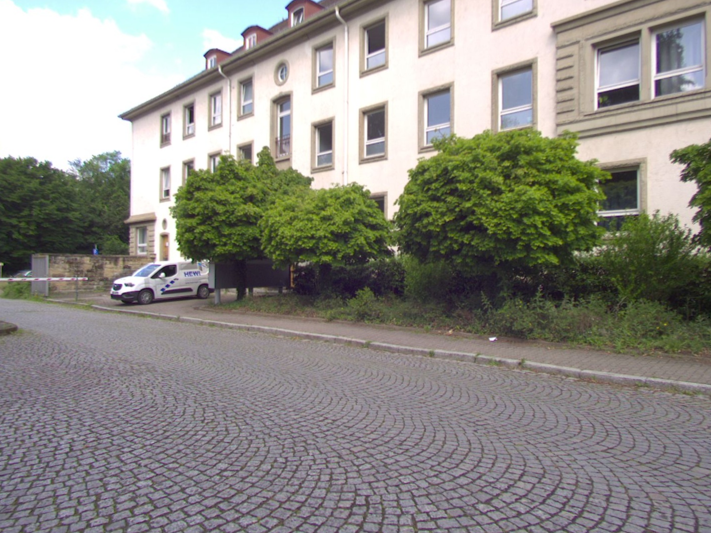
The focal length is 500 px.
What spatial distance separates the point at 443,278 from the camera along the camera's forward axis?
564 inches

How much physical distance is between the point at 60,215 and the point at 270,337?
2811 inches

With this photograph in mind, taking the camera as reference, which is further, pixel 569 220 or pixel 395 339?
pixel 395 339

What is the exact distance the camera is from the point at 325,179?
21746 millimetres

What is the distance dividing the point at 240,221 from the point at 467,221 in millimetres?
8456

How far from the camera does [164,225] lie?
105 ft

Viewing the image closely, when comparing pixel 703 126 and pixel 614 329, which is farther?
pixel 703 126

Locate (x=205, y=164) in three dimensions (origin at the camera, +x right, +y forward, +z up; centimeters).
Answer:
(-868, 2861, 576)

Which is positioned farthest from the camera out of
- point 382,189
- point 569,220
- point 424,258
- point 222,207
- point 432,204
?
point 382,189

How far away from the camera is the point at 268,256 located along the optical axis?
17117mm

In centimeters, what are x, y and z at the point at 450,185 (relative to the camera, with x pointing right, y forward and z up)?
(203, 1061, 168)

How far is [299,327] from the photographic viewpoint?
13455mm

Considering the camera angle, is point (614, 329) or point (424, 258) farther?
point (424, 258)

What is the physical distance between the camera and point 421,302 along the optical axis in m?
14.5

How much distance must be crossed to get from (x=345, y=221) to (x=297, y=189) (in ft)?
16.6

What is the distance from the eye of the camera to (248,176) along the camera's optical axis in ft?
57.1

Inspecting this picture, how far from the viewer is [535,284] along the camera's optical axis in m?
13.9

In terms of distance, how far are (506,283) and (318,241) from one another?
18.0ft

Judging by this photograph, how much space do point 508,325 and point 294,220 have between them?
7148 millimetres

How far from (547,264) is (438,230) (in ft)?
7.42

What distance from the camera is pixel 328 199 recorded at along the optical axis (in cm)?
1427

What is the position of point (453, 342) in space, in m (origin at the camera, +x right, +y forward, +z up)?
(2.06, 10.49, -1.55)

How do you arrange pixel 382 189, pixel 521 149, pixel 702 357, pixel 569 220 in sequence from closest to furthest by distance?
pixel 702 357 → pixel 569 220 → pixel 521 149 → pixel 382 189
